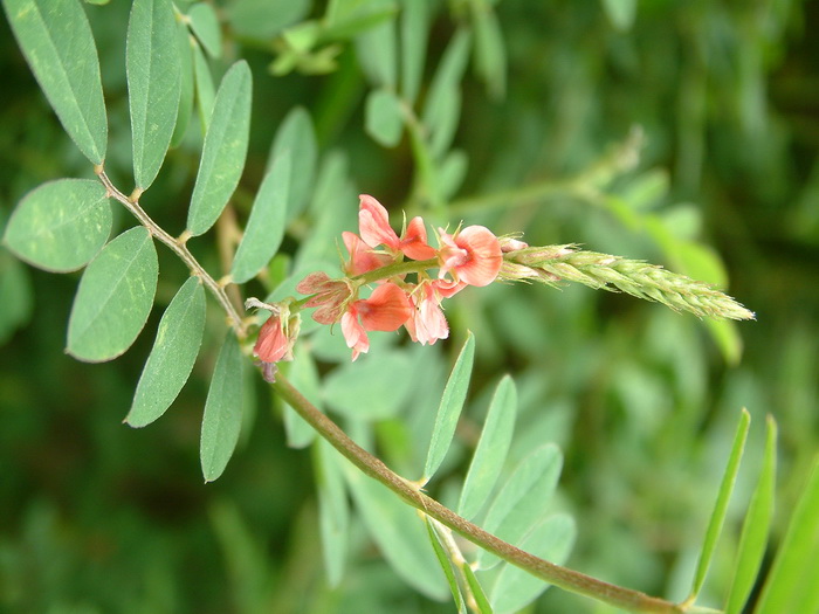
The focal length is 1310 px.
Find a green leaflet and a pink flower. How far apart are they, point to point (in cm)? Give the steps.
Green leaflet: at (721, 503), depth ≈ 14.5 cm
Pink flower: at (387, 235), depth ≈ 14.0 cm
Gap across the image ≈ 4.7 cm
Depth gap = 14.5 − 14.0 = 0.5 cm
Distance = √(gap across the image² + depth gap²) = √(4.7² + 0.5²) = 4.7 cm
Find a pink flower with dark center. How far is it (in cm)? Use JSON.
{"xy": [374, 316], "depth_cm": 14.1}
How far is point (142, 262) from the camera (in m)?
0.137
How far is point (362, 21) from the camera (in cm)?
18.7
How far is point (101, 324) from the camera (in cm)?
12.8
